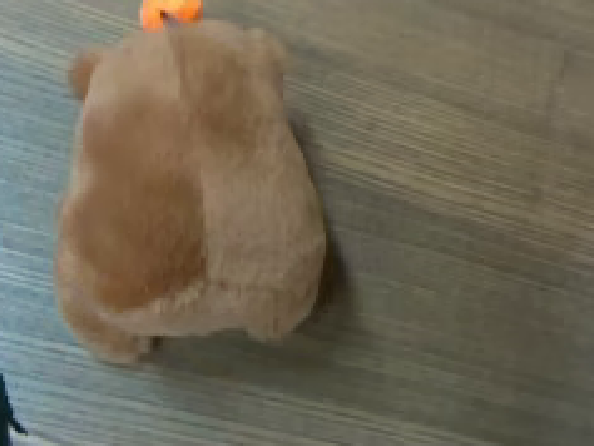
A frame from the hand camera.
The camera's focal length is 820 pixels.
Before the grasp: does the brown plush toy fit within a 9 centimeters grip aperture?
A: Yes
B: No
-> A
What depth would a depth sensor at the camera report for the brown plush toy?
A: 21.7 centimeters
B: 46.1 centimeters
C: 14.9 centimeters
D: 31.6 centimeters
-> A
